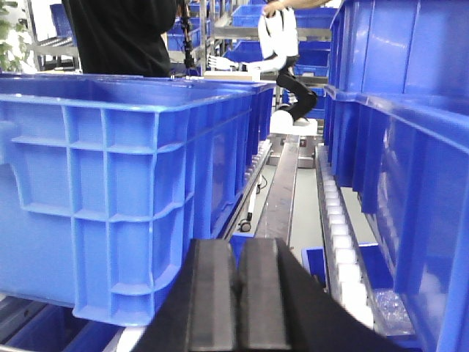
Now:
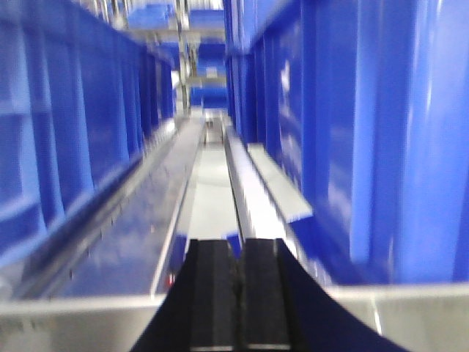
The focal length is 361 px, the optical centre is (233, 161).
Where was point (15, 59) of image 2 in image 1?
[179, 170]
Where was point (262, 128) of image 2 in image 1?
[359, 180]
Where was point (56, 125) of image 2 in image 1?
[194, 204]
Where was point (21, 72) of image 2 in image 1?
[181, 178]
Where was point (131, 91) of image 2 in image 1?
[242, 136]
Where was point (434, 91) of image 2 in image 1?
out of view
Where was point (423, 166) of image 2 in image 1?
out of view
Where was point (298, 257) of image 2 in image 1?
hidden
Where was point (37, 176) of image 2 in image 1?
[180, 250]
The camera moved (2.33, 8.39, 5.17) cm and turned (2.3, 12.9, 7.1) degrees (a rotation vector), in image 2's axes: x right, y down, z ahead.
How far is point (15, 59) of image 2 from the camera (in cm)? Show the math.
In image 1: (179, 170)
Lens distortion: small
Corrected for the turn = (179, 170) rotated by (-2.3, -12.9, -7.1) degrees = (94, 198)
Shift in y = 198 − 59 = 139 px
Pixels from centre = 198 − 161 = 37 px
Depth = (focal length × move down − pixels from centre × move ahead) / shift = (361 × 8.39 − 37 × 5.17) / 139 = (3028.79 − 191.29) / 139 = 2837.5 / 139 = 20.4 cm
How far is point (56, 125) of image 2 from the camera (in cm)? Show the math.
In image 1: (194, 204)
Lens distortion: small
Corrected for the turn = (194, 204) rotated by (-2.3, -12.9, -7.1) degrees = (115, 231)
Shift in y = 231 − 125 = 106 px
Pixels from centre = 231 − 161 = 70 px
Depth = (focal length × move down − pixels from centre × move ahead) / shift = (361 × 8.39 − 70 × 5.17) / 106 = (3028.79 − 361.9) / 106 = 2666.89 / 106 = 25.2 cm
